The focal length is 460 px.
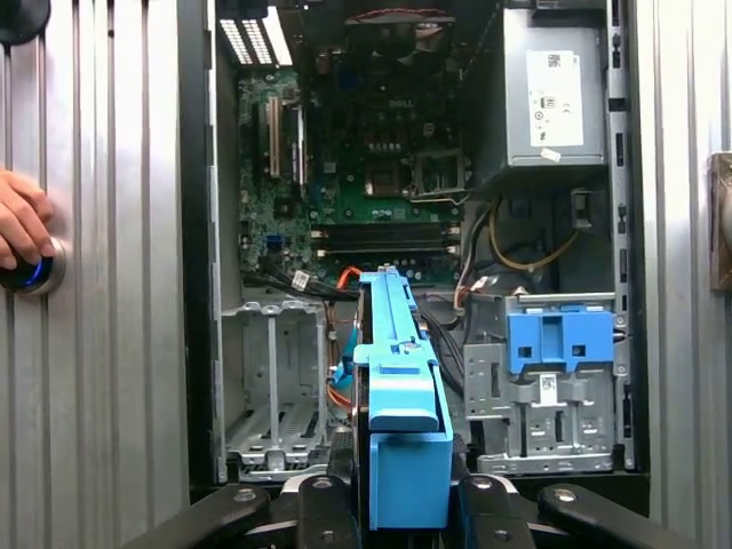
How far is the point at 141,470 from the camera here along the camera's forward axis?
20.43 inches

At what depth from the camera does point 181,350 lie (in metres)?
0.52

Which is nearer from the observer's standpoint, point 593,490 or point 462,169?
point 593,490

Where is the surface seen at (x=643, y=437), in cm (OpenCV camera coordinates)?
(21.9, 12.3, 35.0)

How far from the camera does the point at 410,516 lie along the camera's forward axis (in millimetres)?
112

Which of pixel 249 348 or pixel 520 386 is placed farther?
pixel 249 348

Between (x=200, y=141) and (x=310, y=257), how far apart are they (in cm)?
18.8

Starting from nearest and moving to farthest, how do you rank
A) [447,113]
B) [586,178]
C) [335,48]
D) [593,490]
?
[593,490], [586,178], [335,48], [447,113]

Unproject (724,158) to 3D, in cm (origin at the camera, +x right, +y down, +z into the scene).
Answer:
(41.7, -14.0, 51.8)

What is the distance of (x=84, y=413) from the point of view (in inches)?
20.43

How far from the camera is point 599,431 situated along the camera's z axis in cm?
36.0

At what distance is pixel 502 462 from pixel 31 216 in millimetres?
520

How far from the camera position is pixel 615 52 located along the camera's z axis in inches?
13.97

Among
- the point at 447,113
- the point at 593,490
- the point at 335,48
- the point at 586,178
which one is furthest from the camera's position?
the point at 447,113

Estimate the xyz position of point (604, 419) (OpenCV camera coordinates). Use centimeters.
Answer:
(19.3, 11.1, 36.0)

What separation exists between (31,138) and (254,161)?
269 mm

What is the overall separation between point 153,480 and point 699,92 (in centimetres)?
78.0

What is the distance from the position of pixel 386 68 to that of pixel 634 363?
35.4cm

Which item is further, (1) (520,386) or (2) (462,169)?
(2) (462,169)

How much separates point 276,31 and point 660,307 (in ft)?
1.69

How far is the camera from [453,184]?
0.49 m

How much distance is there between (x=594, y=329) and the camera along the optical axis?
351 mm

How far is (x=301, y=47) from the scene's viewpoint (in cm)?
46.2
